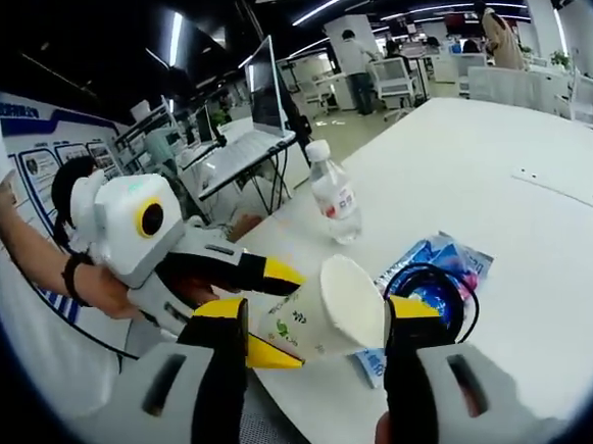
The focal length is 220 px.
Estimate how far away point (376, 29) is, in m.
3.55
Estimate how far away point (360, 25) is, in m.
3.59
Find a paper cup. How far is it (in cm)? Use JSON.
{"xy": [333, 316], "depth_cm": 9.6}
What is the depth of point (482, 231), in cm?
26.4
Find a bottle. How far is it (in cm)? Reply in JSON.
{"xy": [333, 191], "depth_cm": 29.8}
